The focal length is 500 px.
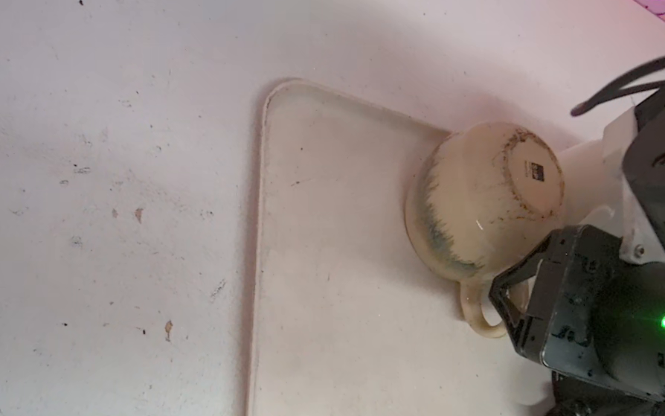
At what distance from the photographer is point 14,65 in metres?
0.293

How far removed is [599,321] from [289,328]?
0.172m

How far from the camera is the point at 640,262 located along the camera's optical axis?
22.9 cm

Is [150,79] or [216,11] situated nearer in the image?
[150,79]

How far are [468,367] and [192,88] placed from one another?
10.20 inches

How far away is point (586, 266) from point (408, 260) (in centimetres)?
14.8

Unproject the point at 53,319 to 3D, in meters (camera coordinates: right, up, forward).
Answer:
(-0.139, -0.054, 0.254)

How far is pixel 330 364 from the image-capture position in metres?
0.305

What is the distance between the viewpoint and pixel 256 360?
282 mm

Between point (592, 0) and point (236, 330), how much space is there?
22.29 inches

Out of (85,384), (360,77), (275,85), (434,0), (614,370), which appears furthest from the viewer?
(434,0)

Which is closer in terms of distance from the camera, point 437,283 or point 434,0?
point 437,283

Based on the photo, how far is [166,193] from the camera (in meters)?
0.303

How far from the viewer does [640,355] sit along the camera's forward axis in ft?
0.663

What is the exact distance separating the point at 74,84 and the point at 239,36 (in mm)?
112

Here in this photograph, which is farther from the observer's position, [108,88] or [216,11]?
[216,11]

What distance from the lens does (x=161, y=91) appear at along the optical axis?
325mm

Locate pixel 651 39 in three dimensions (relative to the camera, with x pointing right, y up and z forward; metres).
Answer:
(0.411, 0.197, 0.656)

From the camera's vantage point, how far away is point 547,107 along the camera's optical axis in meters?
0.504

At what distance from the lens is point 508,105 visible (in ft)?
1.566

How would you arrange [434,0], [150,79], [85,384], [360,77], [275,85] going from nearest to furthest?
1. [85,384]
2. [150,79]
3. [275,85]
4. [360,77]
5. [434,0]

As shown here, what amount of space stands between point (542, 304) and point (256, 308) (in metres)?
0.158

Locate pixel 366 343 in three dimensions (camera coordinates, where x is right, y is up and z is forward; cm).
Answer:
(2.3, -8.5, 32.2)
